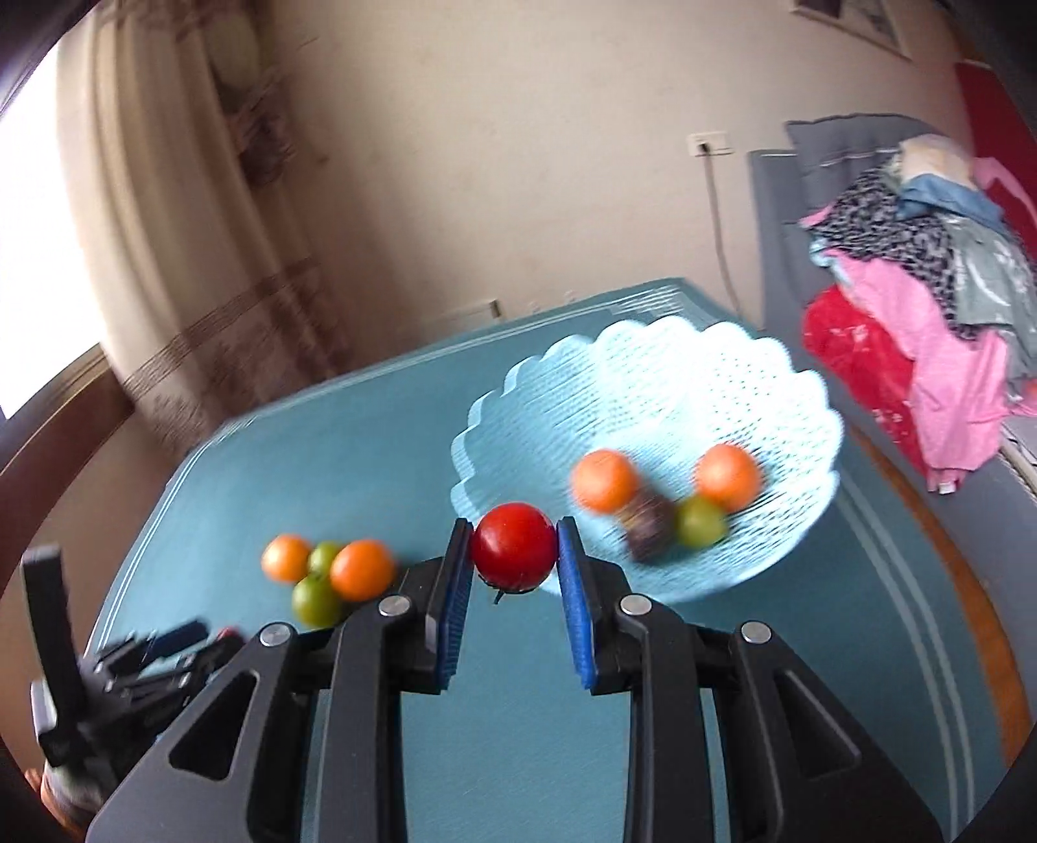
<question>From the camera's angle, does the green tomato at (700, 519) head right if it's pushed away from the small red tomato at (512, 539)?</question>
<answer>Yes</answer>
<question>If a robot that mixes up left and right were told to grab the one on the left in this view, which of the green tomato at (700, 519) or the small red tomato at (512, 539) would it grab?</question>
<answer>The green tomato</answer>
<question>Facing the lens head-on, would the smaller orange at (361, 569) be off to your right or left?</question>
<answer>Right</answer>
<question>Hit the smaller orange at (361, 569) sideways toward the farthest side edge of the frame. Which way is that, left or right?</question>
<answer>Right</answer>
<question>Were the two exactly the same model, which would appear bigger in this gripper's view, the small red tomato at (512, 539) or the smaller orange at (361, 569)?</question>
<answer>The small red tomato</answer>
